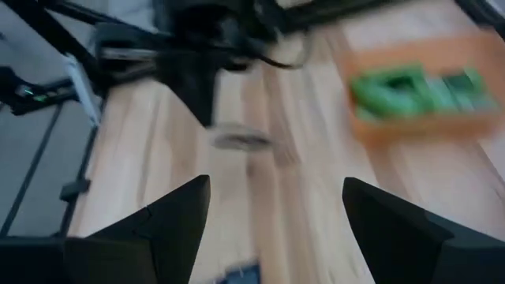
How far is the orange bin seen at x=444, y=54 from where the picture was taken?
A: 197 millimetres
B: 358 millimetres
B
Shift the hand to face the orange bin: how much over and up or down?
A: 259 millimetres left, then 47 millimetres up
B: 259 millimetres right, then 47 millimetres down
C: 259 millimetres right, then 47 millimetres up
D: 259 millimetres left, then 47 millimetres down
C
